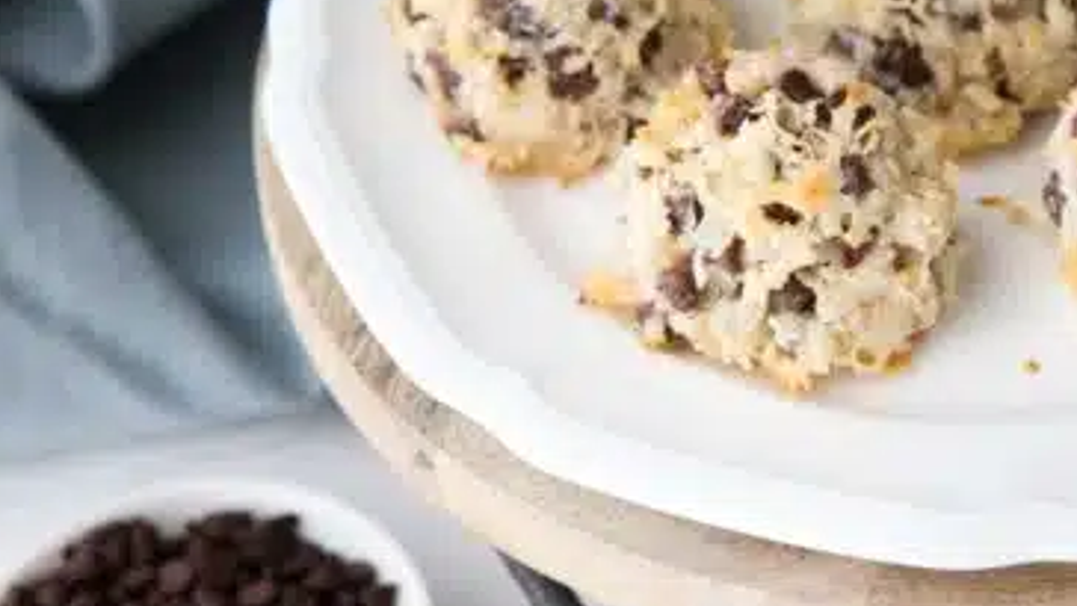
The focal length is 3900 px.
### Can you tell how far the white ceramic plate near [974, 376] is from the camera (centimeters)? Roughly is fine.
About 63 cm.

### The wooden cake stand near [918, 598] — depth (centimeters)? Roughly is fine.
Close to 61 cm.

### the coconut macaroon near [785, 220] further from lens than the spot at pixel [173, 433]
no

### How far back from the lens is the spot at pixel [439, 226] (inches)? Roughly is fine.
Approximately 26 in.

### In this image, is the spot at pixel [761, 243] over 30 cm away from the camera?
yes

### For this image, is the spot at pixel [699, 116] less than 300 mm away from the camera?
no

